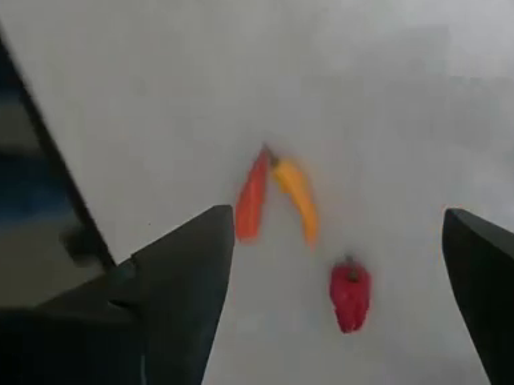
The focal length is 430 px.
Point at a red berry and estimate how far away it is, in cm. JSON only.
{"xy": [349, 292], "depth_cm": 24.1}
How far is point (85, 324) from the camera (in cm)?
4.5
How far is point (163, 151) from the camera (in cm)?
27.2
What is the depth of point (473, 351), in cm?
24.9
